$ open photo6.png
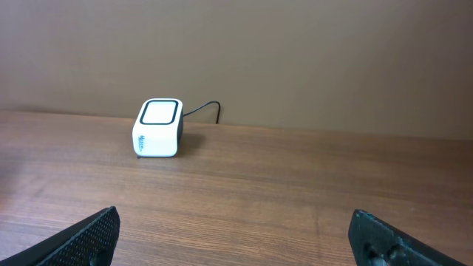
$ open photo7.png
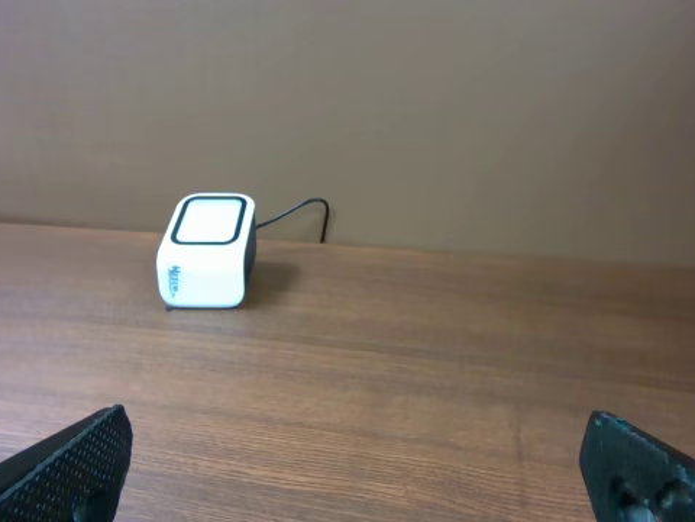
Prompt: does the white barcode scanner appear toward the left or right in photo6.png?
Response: left

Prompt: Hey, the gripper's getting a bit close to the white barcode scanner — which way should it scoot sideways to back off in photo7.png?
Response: right

